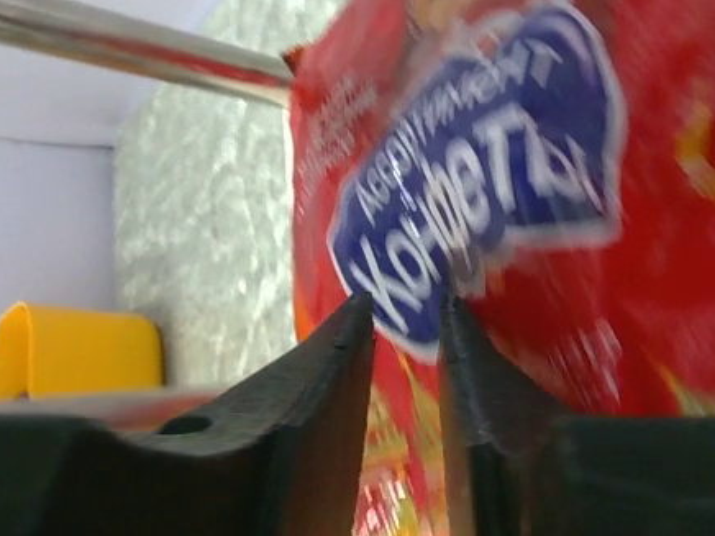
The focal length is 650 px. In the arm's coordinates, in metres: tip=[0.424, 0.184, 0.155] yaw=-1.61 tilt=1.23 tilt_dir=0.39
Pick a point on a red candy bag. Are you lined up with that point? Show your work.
Red candy bag: at (523, 110)
Spot straight below the gripper: (424, 311)
Error right in the picture ≈ 0.030 m
Error up in the picture ≈ 0.042 m
Picture right, in the arm's axes = (cos(yaw), sin(yaw)) = (cos(-1.61), sin(-1.61)) = (-0.039, -0.999)
Picture up, in the arm's axes = (-sin(yaw), cos(yaw)) = (0.999, -0.039)
Move = error right * picture right + error up * picture up = 0.030 * (-0.039, -0.999) + 0.042 * (0.999, -0.039) = (0.041, -0.032) m
Target = tip + move = (0.424, 0.184) + (0.041, -0.032) = (0.465, 0.152) m
Distance to move = sqrt(0.041^2 + (-0.032)^2) = 0.052 m
Lined up (within 0.02 m)? 0.052 >= 0.02, so no
